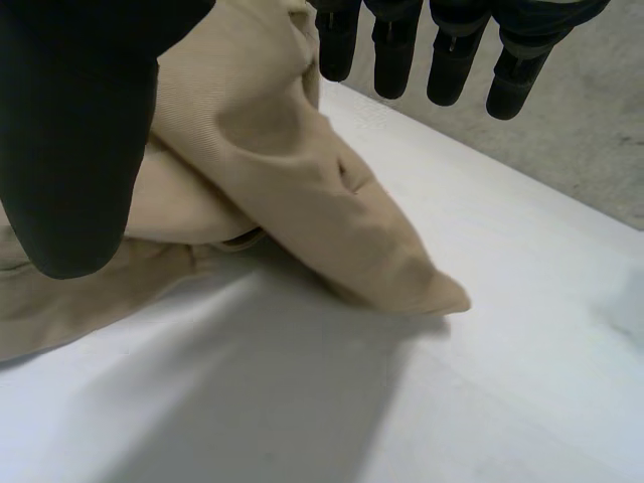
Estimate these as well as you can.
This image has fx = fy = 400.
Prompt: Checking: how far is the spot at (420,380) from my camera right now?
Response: Maybe 19.9 cm.

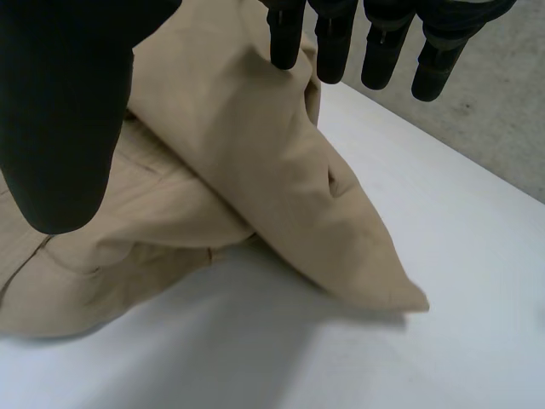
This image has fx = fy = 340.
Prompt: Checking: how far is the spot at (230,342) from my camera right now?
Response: Maybe 18.6 cm.

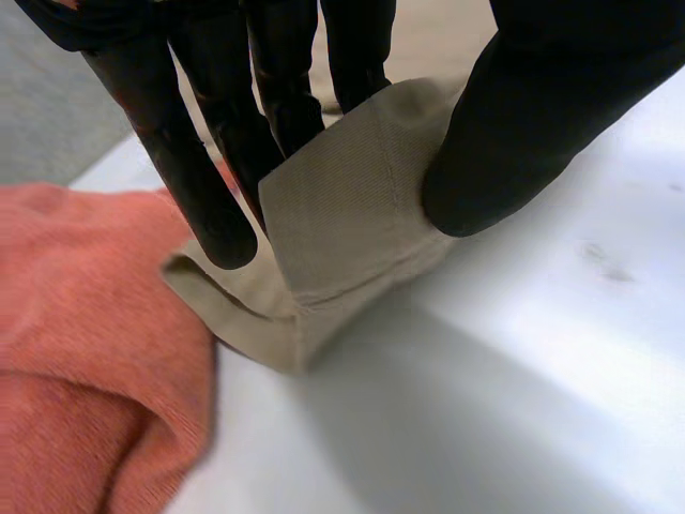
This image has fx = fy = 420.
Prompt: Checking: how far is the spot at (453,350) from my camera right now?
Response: Maybe 18.8 cm.

